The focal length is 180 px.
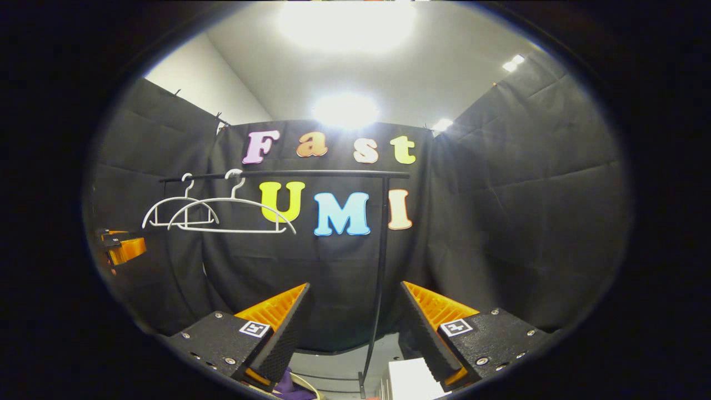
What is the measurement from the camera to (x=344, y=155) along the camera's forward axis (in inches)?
45.73

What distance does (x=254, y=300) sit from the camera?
0.933 metres

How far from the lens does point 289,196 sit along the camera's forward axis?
1.085 m

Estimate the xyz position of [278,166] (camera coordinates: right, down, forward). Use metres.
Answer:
(-0.535, -0.287, 1.102)

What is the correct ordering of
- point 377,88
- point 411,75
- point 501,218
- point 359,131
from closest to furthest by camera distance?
point 501,218 → point 359,131 → point 411,75 → point 377,88

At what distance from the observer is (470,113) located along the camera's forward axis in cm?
70.4

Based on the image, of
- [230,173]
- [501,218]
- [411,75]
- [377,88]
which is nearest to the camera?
[230,173]

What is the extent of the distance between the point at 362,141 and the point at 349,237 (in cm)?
75.0

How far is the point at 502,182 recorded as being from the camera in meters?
0.561

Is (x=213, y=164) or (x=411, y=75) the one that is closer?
(x=213, y=164)

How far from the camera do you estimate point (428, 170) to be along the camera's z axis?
1.140 meters

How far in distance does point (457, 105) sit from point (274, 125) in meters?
2.448

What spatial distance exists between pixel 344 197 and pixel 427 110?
7.358ft

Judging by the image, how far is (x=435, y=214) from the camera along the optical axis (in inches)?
39.58

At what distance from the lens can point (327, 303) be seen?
97.4 cm

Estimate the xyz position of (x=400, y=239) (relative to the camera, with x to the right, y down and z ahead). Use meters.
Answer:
(0.270, 0.247, 1.063)

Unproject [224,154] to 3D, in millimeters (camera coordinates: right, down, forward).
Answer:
(-1024, -439, 1050)

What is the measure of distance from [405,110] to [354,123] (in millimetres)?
1634

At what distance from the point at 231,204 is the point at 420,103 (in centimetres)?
265.5

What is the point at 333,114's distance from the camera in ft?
8.549

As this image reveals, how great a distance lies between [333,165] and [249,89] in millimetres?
2165

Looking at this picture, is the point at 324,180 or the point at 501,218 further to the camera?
the point at 324,180
